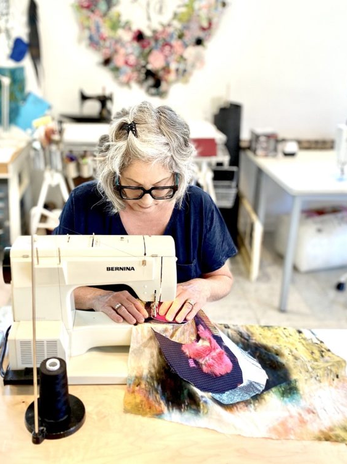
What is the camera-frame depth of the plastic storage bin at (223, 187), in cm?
327.3
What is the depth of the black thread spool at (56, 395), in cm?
97.8
